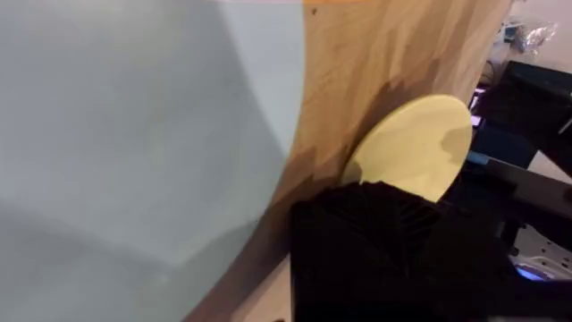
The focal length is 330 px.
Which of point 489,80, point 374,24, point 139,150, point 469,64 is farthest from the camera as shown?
point 489,80

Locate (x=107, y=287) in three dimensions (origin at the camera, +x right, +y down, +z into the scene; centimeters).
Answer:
(-3.9, 2.7, 7.2)

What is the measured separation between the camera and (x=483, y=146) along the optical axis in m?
2.189

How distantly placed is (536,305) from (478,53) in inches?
23.56

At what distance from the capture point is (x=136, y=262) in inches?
3.01

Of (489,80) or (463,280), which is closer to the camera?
(463,280)

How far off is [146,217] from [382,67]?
15.7cm

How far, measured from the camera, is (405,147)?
20.0 cm

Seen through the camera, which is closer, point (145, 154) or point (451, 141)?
point (145, 154)

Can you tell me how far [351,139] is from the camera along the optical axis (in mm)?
178

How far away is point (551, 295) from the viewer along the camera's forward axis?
106mm

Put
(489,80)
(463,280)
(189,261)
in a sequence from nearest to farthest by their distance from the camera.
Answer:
(189,261) < (463,280) < (489,80)

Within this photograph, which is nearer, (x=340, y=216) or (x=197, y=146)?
(x=197, y=146)

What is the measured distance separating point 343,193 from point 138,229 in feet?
0.391

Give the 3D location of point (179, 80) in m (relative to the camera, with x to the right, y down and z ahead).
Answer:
(-0.021, -0.017, 0.067)

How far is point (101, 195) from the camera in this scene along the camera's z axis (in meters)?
0.063

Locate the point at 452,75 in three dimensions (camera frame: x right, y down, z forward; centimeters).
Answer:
(21.9, -11.5, 42.1)

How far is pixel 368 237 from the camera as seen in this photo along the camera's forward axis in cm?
14.8

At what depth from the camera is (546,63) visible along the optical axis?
2.047 meters

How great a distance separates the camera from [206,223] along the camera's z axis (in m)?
0.092

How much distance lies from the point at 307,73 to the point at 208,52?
0.056 meters

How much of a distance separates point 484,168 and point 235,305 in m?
2.478
